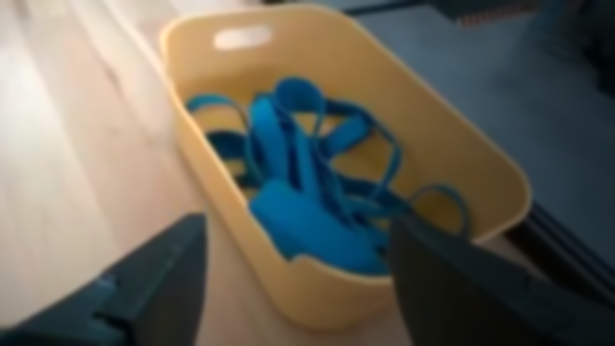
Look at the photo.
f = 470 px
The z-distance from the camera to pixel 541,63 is 2605 mm.
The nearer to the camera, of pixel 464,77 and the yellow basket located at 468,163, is the yellow basket located at 468,163.
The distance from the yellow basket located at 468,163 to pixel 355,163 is 75 mm.
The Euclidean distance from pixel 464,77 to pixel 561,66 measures 718 mm.
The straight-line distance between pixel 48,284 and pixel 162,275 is 197 mm.
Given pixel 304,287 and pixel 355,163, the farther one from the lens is pixel 355,163.
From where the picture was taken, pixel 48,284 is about 230 mm away.
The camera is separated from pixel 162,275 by 72 mm.
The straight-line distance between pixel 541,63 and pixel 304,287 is 2751 mm.
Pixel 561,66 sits 2642 mm from the camera.
